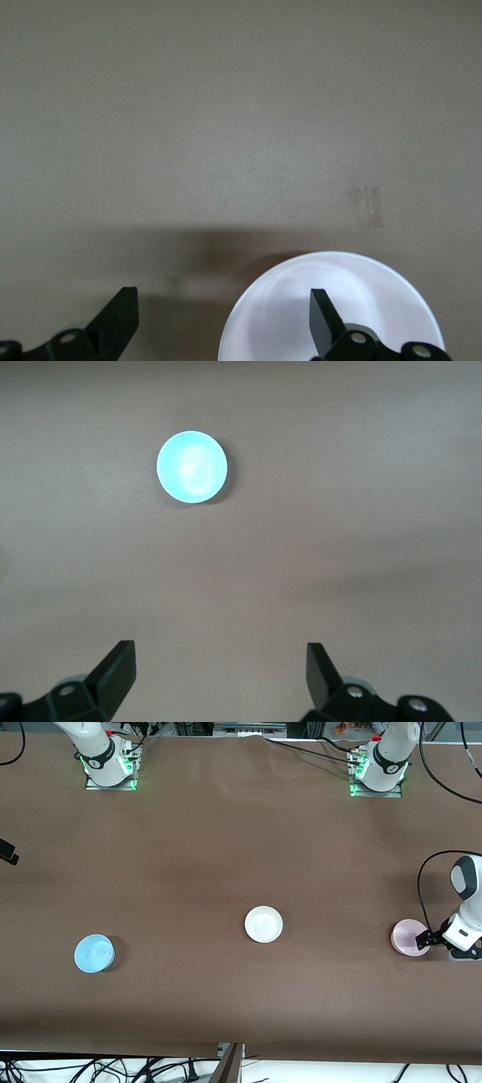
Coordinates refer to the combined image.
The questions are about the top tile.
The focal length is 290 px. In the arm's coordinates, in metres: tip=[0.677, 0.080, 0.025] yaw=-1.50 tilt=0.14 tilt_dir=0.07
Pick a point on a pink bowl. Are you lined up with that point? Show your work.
Pink bowl: at (301, 316)
Going straight down, the gripper lands at: (228, 277)
Offset right in the picture ≈ 0.047 m
Offset up in the picture ≈ -0.024 m
Picture right, in the arm's axes = (cos(yaw), sin(yaw)) = (cos(-1.50), sin(-1.50)) = (0.071, -0.997)
Picture up, in the arm's axes = (-sin(yaw), cos(yaw)) = (0.997, 0.071)
Move = offset right · picture right + offset up · picture up = 0.047 · (0.071, -0.997) + (-0.024) · (0.997, 0.071) = (-0.021, -0.049) m
Goal = tip + move = (0.677, 0.080) + (-0.021, -0.049) = (0.656, 0.031) m
Length of the move = √((-0.021)² + (-0.049)²) = 0.053 m
Lined up (within 0.02 m)? 0.053 ≥ 0.02, so no
